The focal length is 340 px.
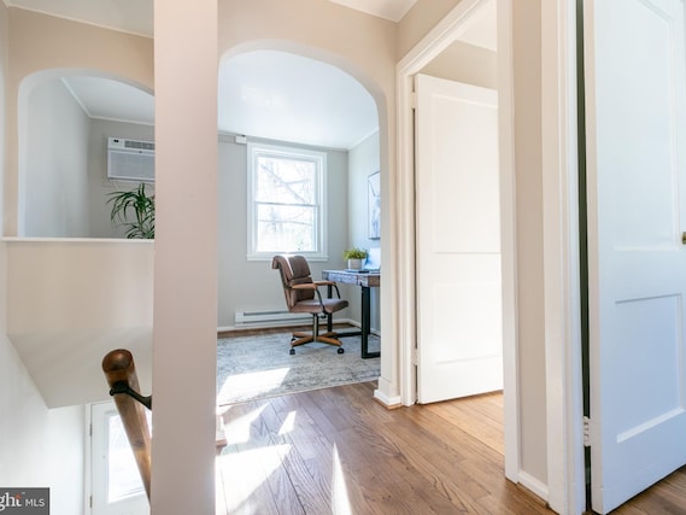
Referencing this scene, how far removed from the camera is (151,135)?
3.96 m

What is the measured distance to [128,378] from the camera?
2.77ft

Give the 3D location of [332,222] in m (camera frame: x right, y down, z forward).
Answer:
(-0.14, -0.49, 4.70)

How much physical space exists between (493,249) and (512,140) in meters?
1.03

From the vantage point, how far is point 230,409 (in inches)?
80.2

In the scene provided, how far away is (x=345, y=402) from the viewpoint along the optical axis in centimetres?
208

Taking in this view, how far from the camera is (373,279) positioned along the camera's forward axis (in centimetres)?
278

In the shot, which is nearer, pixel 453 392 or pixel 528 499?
pixel 528 499

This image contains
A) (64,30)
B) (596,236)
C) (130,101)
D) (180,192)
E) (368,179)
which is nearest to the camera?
(180,192)

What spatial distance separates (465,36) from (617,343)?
2.04 meters

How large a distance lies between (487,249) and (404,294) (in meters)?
0.65

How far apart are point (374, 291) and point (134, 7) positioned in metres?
3.22

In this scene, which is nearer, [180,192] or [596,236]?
[180,192]

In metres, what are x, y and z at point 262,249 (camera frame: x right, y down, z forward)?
(-1.05, -0.11, 4.41)

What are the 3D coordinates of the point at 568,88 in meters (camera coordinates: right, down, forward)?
(0.76, -0.57, 1.11)

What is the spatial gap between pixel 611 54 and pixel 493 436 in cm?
168

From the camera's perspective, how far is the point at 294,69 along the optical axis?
8.90 feet

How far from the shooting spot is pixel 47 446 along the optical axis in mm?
2116

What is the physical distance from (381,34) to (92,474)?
3980 millimetres

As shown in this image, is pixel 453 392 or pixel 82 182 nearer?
pixel 453 392

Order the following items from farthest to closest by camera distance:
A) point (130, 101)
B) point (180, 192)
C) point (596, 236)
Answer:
point (130, 101) > point (596, 236) > point (180, 192)

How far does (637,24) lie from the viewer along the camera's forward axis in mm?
1219

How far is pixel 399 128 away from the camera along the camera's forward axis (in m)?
2.04
